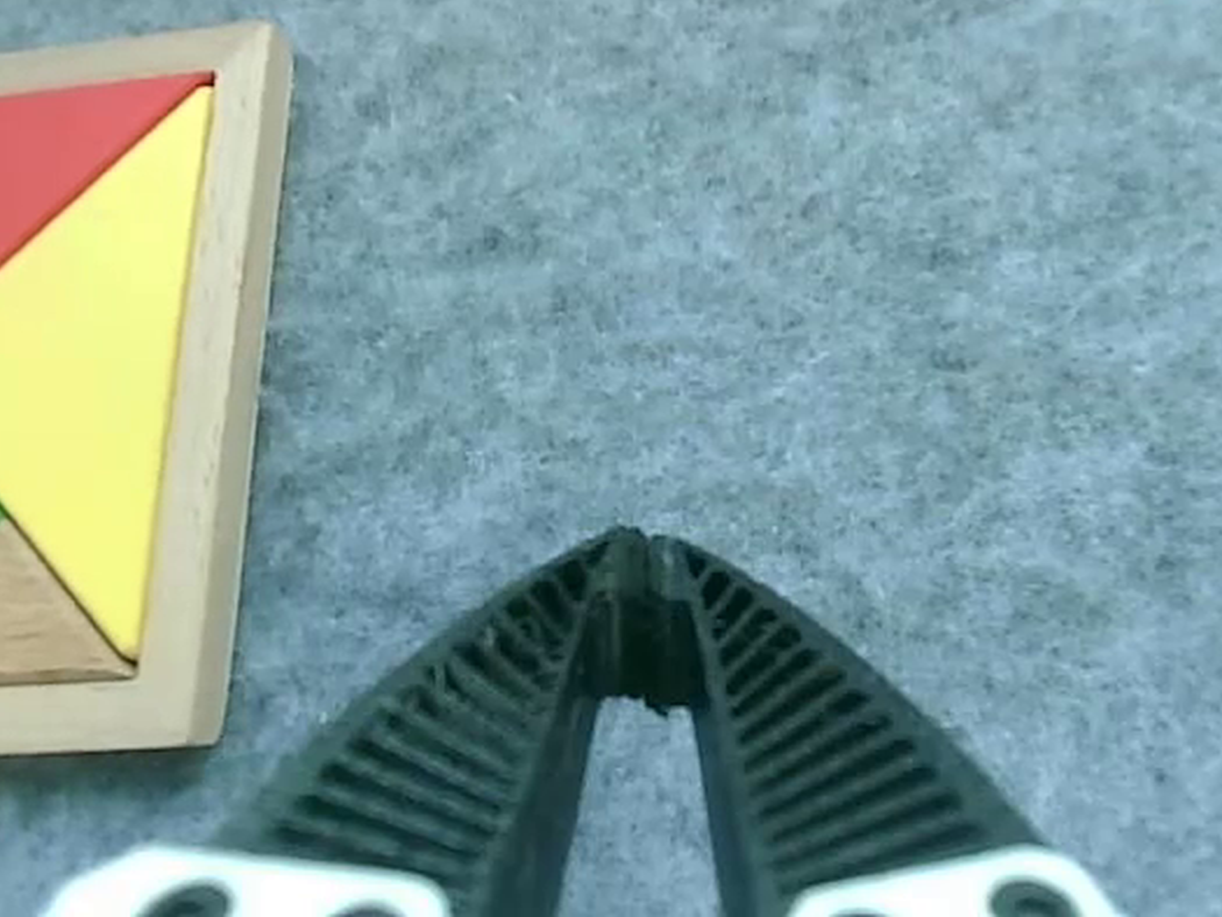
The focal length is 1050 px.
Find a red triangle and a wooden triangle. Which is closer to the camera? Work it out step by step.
Red triangle: pixel (24, 154), depth ≈ 18.1 cm
Wooden triangle: pixel (15, 627), depth ≈ 15.4 cm
Compare the depths: 15.4 < 18.1
Answer: wooden triangle
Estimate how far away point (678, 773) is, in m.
0.145
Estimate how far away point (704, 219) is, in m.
0.170
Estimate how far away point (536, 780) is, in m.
0.089
